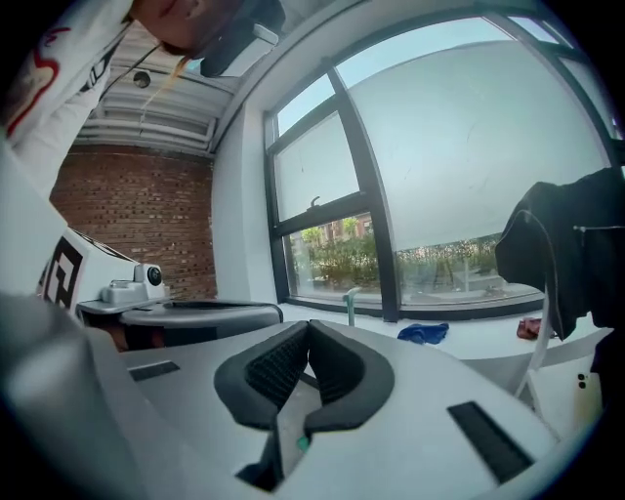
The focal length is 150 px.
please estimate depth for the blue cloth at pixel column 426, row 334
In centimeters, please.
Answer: About 46.1 cm from the camera.
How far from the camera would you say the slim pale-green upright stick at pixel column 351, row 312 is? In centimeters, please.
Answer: Roughly 42.7 cm from the viewpoint.
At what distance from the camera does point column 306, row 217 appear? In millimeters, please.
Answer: I'd estimate 1081 mm.
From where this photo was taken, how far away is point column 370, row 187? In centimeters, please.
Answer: Close to 72.6 cm.
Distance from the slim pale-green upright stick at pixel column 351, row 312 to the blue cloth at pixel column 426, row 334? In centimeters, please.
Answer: roughly 37.8 cm
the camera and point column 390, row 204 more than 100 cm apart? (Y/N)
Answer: N
